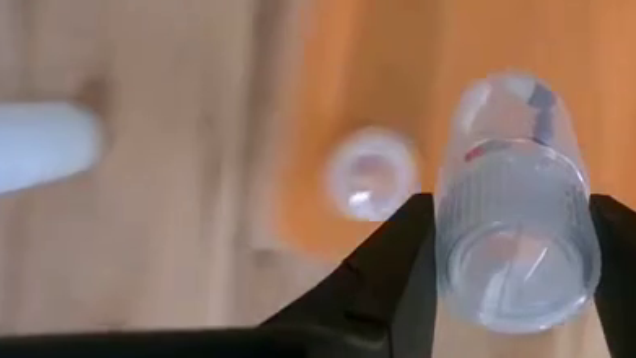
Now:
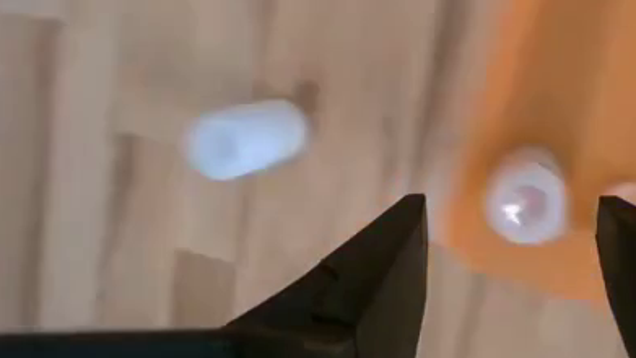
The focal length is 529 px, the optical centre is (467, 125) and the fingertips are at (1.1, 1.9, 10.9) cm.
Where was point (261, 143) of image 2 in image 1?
[32, 151]
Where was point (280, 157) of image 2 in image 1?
[63, 168]
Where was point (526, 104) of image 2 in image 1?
[364, 79]
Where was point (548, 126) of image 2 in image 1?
[391, 101]
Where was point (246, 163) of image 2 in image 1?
[8, 177]
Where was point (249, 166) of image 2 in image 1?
[15, 181]
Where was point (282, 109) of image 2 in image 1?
[62, 113]
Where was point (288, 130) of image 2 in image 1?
[73, 137]
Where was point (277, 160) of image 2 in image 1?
[59, 172]
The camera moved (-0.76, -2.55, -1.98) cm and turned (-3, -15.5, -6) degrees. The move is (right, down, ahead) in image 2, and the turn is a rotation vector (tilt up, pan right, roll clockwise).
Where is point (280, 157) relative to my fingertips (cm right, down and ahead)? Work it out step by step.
In image 1: (63, 168)
Lens distortion: small
Corrected for the turn = (63, 168) rotated by (3, 15.5, 6) degrees = (254, 106)
Shift in y = 106 − 157 = -51 px
Pixels from centre = 106 − 125 = -19 px
Depth = (focal length × move down − pixels from centre × move ahead) ÷ shift = (529 × (-2.55) − (-19) × (-1.98)) ÷ (-51) = (-1348.95 − 37.62) ÷ (-51) = -1386.57 ÷ (-51) = 27.2 cm
Right of the camera = (x − centre x) × depth ÷ focal length = (280 − 467) × 27.2 ÷ 529 = -9.6 cm
Down from the camera = (y − centre y) × depth ÷ focal length = (157 − 125) × 27.2 ÷ 529 = 1.6 cm
From the fingertips = (right, down, depth) − fingertips = (-9.6, 1.6, 27.2) − (1.1, 1.9, 10.9) = (-10.7, -0.3, 16.3) cm
If I closed now, would that point be between the fingertips? no
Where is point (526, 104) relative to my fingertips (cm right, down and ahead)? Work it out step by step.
In image 1: (364, 79)
Lens distortion: small
Corrected for the turn = (364, 79) rotated by (3, 15.5, 6) degrees = (515, 49)
Shift in y = 49 − 104 = -55 px
Pixels from centre = 49 − 125 = -76 px
Depth = (focal length × move down − pixels from centre × move ahead) ÷ shift = (529 × (-2.55) − (-76) × (-1.98)) ÷ (-55) = (-1348.95 − 150.48) ÷ (-55) = -1499.43 ÷ (-55) = 27.3 cm
Right of the camera = (x − centre x) × depth ÷ focal length = (526 − 467) × 27.3 ÷ 529 = 3.0 cm
Down from the camera = (y − centre y) × depth ÷ focal length = (104 − 125) × 27.3 ÷ 529 = -1.1 cm
From the fingertips = (right, down, depth) − fingertips = (3.0, -1.1, 27.3) − (1.1, 1.9, 10.9) = (1.9, -3.0, 16.4) cm
If I closed now, would that point be between the fingertips? no
